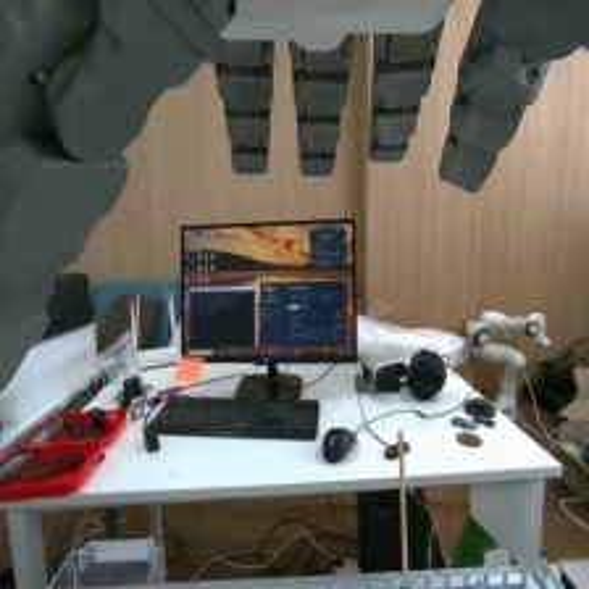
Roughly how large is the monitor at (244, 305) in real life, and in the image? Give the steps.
Actual size ~ 51.6 cm
Endpoints: (182, 305), (356, 305)
Size in pixels = 356 - 182 = 174 px
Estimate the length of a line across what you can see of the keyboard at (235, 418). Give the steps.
Actual size ~ 41.9 cm
Endpoints: (156, 416), (316, 421)
Size in pixels = sqrt((316 - 156)**2 + (421 - 416)**2) = 160 px
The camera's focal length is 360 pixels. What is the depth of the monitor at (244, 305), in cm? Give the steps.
Distance from the camera = focal length * actual size / size in pixels = 360 * 51.6 / 174 = 106.8 cm
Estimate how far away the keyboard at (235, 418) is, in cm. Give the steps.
Distance from the camera = focal length * actual size / size in pixels = 360 * 41.9 / 160 = 94.3 cm
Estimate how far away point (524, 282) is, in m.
2.671
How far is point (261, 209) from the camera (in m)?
2.657
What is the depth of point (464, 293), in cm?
253.5
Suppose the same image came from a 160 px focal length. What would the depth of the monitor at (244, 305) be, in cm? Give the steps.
Distance from the camera = focal length * actual size / size in pixels = 160 * 51.6 / 174 = 47.4 cm
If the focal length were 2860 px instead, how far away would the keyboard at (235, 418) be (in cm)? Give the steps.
Distance from the camera = focal length * actual size / size in pixels = 2860 * 41.9 / 160 = 749.0 cm
